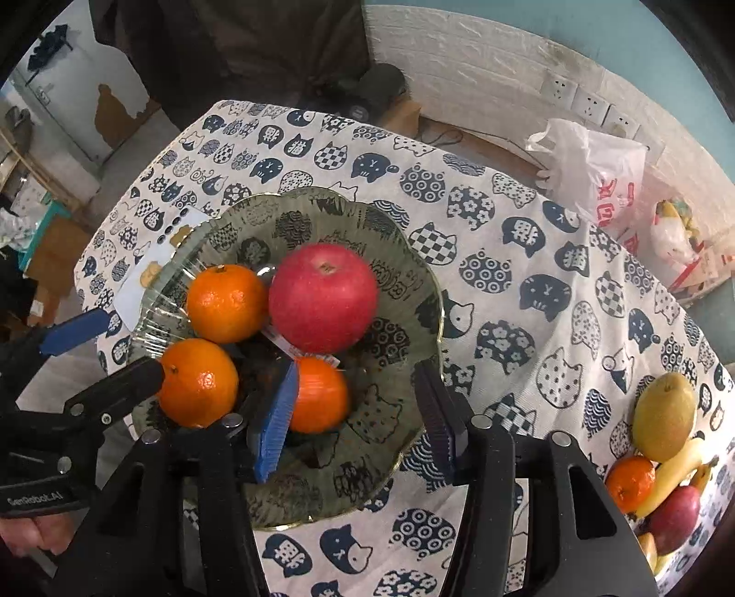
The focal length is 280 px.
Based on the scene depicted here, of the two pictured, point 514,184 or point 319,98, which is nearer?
point 514,184

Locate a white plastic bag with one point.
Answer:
(597, 170)

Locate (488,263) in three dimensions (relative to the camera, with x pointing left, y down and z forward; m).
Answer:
(-0.102, -0.026, 0.201)

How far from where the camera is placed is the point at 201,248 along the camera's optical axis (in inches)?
9.62

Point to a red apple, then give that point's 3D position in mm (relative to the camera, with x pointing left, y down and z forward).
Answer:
(322, 296), at (19, -1, 166)

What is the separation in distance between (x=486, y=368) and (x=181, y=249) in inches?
10.49

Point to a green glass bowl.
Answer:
(404, 294)

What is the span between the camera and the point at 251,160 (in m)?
0.31

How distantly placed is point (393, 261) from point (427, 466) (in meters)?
0.15

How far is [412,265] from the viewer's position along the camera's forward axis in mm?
174

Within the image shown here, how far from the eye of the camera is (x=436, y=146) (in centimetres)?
74.3

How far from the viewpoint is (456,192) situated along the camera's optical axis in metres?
0.22

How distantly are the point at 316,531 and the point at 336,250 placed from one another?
20.0 cm

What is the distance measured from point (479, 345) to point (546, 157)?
56.9cm

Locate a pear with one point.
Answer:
(664, 416)

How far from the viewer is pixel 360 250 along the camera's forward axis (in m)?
0.24

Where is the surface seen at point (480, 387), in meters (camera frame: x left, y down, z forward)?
(-0.079, 0.057, 0.161)

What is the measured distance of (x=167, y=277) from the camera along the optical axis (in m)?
0.22

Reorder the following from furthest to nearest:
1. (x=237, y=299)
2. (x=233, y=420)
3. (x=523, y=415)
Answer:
(x=237, y=299)
(x=523, y=415)
(x=233, y=420)

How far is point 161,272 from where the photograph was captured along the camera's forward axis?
212 millimetres

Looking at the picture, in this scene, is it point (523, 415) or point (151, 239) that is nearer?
point (523, 415)
